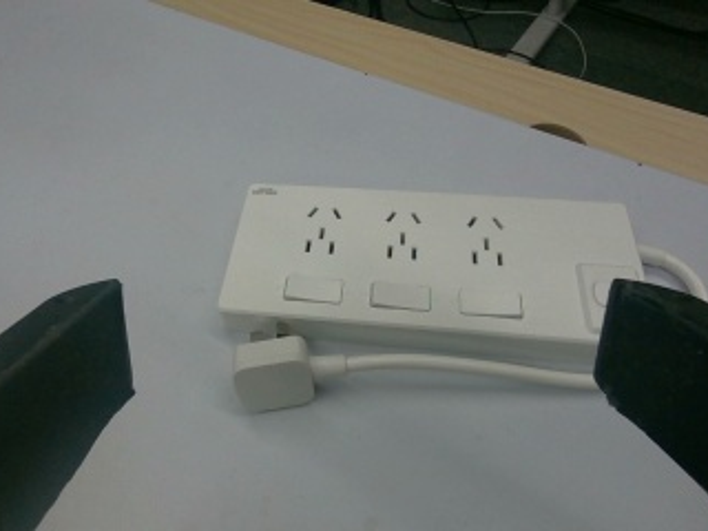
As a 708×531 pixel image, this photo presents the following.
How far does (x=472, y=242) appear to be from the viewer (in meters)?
0.260

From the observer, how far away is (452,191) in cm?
31.1

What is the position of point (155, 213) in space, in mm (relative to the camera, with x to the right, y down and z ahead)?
(-130, -34, 304)

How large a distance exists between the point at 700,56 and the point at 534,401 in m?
1.549

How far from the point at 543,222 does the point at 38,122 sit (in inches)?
14.44

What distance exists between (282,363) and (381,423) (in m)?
0.060

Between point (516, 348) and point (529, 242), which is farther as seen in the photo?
point (529, 242)

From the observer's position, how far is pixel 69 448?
0.070 m

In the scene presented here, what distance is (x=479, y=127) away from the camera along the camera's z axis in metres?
0.342

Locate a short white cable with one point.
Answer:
(467,368)

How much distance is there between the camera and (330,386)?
0.798 feet

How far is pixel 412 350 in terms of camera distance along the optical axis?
0.815 ft

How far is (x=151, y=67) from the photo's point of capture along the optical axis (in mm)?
387

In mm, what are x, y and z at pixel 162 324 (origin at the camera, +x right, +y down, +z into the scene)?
(-108, 33, 261)

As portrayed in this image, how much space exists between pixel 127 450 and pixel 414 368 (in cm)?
14.5

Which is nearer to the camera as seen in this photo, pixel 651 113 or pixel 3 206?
pixel 3 206

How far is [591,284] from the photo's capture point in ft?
0.800

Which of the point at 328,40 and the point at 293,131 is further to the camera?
the point at 328,40

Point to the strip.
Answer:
[423,266]
